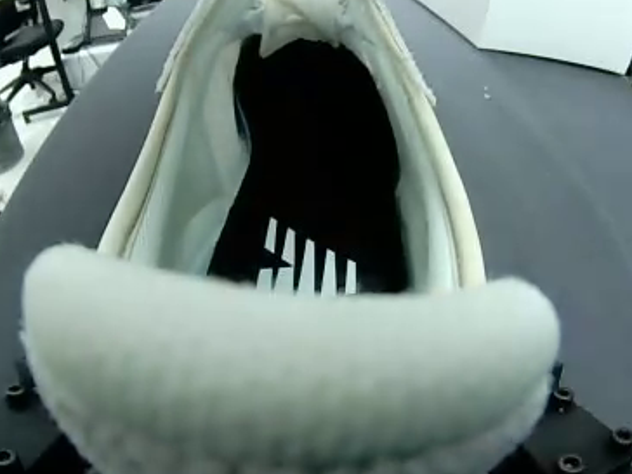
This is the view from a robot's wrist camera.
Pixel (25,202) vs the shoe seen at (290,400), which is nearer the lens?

the shoe seen at (290,400)

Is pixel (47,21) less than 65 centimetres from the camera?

no

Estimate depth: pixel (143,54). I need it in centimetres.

Roughly 30.3 centimetres.

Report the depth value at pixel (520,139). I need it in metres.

Estimated at 0.231 metres.

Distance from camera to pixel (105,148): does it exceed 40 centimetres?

no

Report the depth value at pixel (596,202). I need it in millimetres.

Depth: 193 millimetres.

